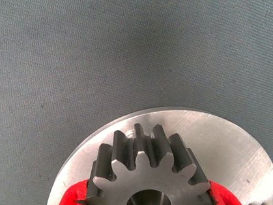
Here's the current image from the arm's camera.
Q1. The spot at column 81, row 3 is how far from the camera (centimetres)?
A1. 12.1 cm, roughly.

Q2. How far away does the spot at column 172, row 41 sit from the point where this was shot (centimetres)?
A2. I'd estimate 13.1 cm.

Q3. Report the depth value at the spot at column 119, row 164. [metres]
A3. Maybe 0.076 m.

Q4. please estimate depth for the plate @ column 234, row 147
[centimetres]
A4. It's about 13.9 cm away.

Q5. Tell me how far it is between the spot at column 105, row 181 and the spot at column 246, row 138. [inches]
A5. roughly 3.6 in

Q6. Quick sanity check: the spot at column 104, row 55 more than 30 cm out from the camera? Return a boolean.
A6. False

